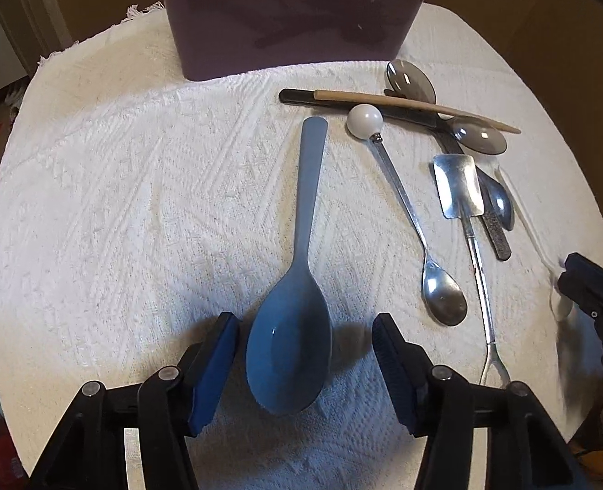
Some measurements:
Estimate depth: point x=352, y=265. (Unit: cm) roughly 13.8 centimetres
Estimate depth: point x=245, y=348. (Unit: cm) roughly 11.9 centimetres
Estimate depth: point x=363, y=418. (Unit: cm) roughly 11.4 centimetres
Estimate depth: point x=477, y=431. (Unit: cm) roughly 11.4 centimetres
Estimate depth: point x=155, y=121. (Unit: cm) roughly 15.3 centimetres
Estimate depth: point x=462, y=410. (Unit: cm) roughly 5.7 centimetres
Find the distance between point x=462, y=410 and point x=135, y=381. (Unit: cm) roughly 13.6 centimetres
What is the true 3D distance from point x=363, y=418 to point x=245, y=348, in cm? roughly 6.5 centimetres
